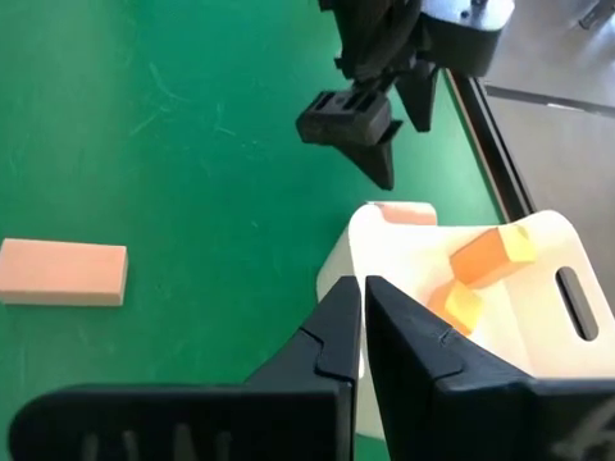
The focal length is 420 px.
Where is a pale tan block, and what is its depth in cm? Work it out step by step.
Pixel: (49, 273)
Opposite edges: (57, 304), (61, 242)
Span in the image = √((61 - 57)² + (304 - 242)²) = 62 px
Physical span ≈ 3.4 cm
Depth = focal length · physical span / span in the image = 420 · 3.4 / 62 = 23.0 cm
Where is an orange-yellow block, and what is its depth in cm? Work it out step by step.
Pixel: (500, 251)
Opposite edges: (454, 274), (528, 238)
Span in the image = √((528 - 454)² + (274 - 238)²) = 82 px
Physical span ≈ 6.5 cm
Depth = focal length · physical span / span in the image = 420 · 6.5 / 82 = 33.3 cm
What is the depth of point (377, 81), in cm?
28.2
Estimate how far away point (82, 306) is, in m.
0.25
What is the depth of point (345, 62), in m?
0.29
